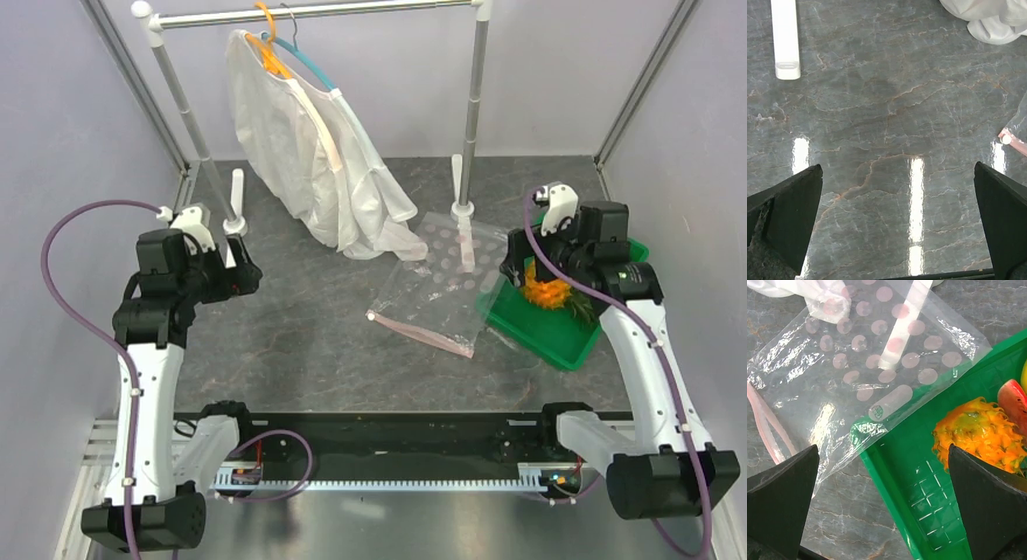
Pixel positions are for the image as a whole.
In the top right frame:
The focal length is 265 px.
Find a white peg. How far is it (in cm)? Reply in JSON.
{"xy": [784, 25], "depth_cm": 33.3}
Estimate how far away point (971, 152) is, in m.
0.418
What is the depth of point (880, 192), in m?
0.381
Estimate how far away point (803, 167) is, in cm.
35.7
